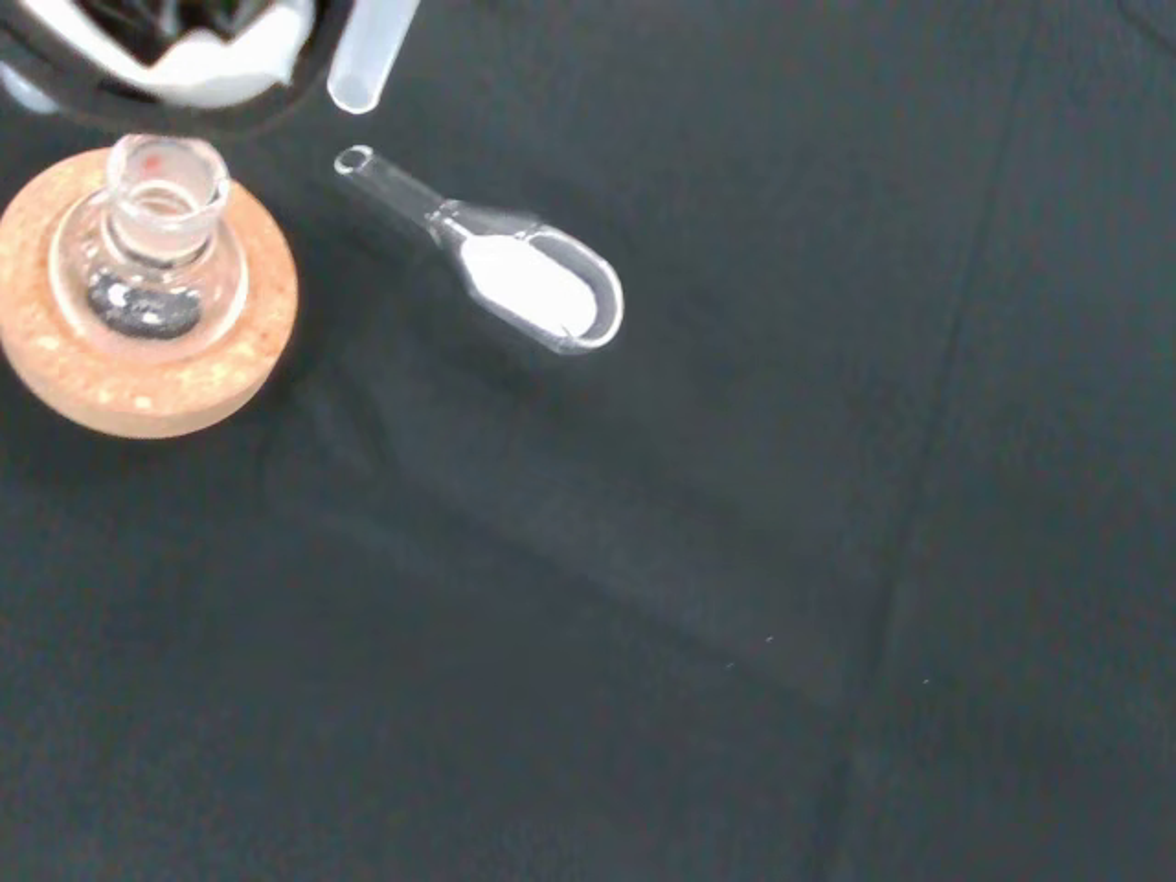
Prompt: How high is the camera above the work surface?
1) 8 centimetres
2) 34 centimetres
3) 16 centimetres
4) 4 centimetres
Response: 2)

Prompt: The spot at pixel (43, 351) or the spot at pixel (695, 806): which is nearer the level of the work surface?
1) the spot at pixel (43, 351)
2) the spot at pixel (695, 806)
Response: 2)

